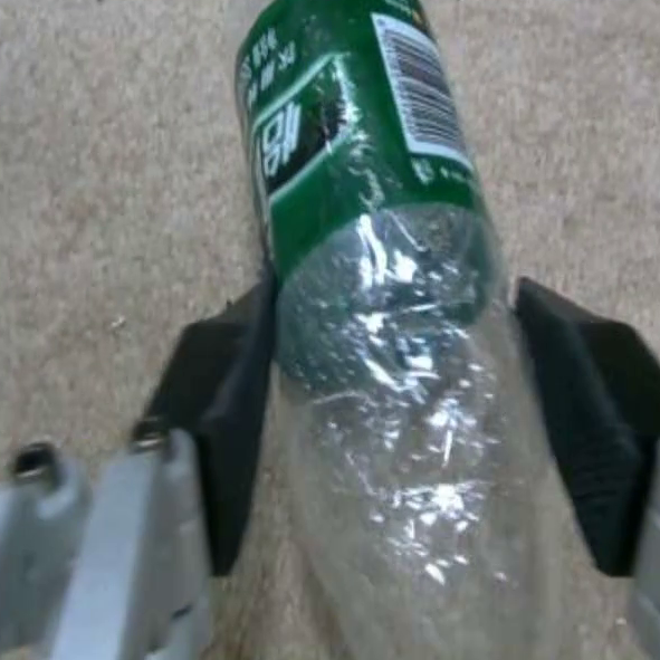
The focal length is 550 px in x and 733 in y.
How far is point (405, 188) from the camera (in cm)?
11.4
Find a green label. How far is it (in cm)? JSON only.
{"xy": [353, 134], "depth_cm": 11.7}
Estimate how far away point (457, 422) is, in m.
0.104
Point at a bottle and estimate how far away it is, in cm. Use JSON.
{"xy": [420, 475], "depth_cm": 10.1}
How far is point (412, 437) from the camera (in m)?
0.104
